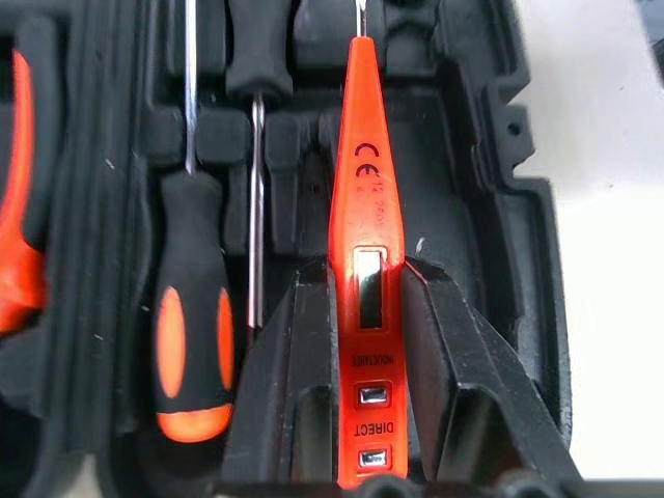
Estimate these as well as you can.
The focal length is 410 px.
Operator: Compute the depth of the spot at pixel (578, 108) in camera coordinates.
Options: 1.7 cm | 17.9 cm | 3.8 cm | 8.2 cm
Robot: 17.9 cm
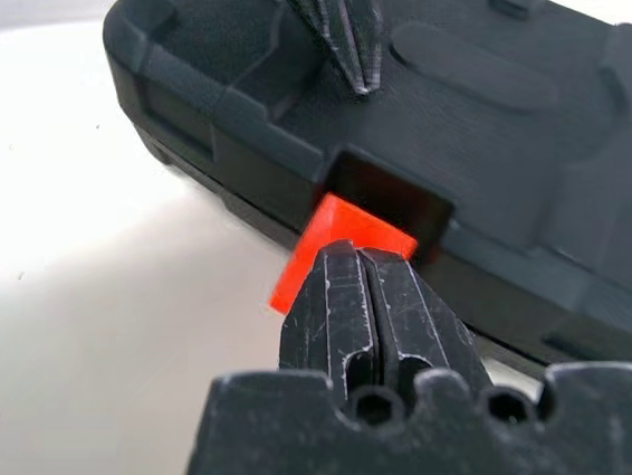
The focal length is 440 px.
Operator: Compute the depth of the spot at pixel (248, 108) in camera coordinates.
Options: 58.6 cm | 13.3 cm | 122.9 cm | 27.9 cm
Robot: 13.3 cm
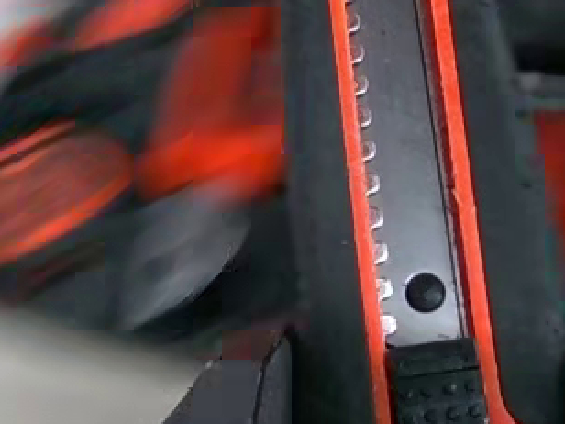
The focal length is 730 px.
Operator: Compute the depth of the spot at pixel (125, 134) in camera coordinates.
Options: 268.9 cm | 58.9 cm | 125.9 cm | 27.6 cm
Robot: 27.6 cm
